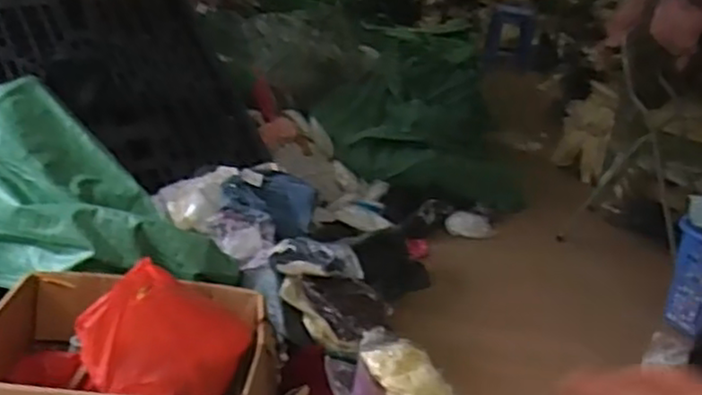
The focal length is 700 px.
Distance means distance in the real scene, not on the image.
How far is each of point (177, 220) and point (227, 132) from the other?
1.290 feet

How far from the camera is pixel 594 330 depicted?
2.292m

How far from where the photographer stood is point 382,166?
2.748 m

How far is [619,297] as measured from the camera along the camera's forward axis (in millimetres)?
2465

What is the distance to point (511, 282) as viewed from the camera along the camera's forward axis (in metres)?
2.552

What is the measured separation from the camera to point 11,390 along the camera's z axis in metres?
1.344

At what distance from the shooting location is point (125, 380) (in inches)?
57.83

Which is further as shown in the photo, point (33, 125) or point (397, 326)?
point (397, 326)

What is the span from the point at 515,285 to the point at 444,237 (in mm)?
363

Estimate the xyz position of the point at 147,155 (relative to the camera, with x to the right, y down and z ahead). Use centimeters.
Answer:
(-61.6, -12.5, 216.6)

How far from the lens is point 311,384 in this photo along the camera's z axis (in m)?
1.651

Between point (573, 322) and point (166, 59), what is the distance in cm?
162.2

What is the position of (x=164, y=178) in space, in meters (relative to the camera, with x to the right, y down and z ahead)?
(-0.566, -0.055, 2.166)

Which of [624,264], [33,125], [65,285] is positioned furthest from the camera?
[624,264]

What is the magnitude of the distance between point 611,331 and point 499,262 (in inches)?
20.33

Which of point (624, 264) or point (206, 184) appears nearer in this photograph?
point (206, 184)

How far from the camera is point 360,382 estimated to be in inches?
65.43

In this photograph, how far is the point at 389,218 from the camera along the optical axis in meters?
2.589

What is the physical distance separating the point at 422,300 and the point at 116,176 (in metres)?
1.075

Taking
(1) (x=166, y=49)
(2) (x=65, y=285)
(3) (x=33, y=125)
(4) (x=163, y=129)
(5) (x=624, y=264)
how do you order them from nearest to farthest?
1. (2) (x=65, y=285)
2. (3) (x=33, y=125)
3. (4) (x=163, y=129)
4. (1) (x=166, y=49)
5. (5) (x=624, y=264)

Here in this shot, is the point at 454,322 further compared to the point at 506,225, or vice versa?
the point at 506,225

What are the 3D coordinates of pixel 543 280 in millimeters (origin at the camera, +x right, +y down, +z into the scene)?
(710, 307, 2563)

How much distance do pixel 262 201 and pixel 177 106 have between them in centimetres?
57.3
